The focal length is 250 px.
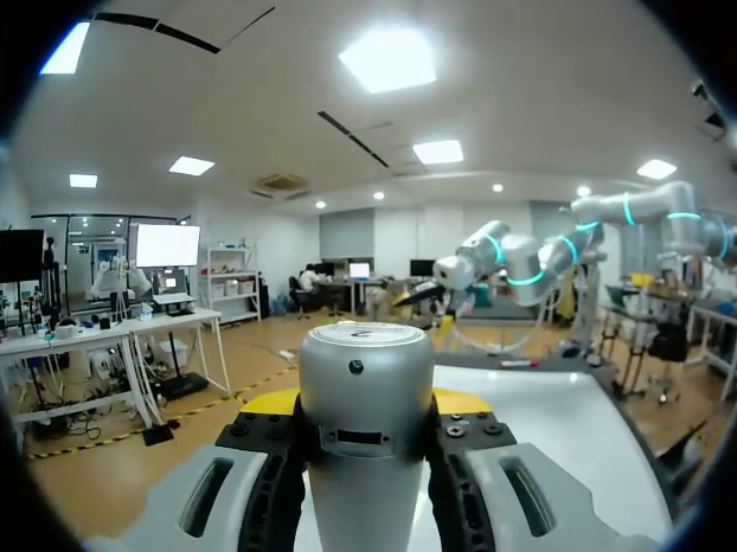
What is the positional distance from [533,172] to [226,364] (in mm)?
5080

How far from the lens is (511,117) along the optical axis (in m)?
1.96

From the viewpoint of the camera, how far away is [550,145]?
225.5 centimetres

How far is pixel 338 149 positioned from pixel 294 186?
62.92 inches

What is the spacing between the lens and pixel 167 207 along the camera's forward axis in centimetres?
393.2

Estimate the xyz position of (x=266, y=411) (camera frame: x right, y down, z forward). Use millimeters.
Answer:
(-37, 49, 76)

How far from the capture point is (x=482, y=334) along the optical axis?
10.654 feet

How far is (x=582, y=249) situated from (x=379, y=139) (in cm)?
279.1

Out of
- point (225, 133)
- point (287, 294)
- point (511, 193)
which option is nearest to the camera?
point (225, 133)

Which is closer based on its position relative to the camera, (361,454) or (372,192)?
(361,454)

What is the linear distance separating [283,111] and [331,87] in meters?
0.60

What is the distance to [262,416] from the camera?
73 mm

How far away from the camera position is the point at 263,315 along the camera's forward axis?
16.049 ft

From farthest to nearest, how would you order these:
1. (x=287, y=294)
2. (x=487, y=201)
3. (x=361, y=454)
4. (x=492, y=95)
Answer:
(x=287, y=294) → (x=487, y=201) → (x=492, y=95) → (x=361, y=454)

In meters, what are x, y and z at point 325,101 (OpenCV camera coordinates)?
(-0.410, -1.652, 1.929)

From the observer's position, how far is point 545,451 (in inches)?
10.65

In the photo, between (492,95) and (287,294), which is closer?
(492,95)

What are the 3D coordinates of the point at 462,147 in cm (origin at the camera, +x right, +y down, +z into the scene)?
(123.2, -170.2, 283.5)

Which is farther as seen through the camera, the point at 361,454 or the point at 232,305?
the point at 232,305

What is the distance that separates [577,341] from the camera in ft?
5.39

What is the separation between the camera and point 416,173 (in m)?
3.86

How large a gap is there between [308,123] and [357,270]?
371.7cm

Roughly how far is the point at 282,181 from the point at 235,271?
1915mm
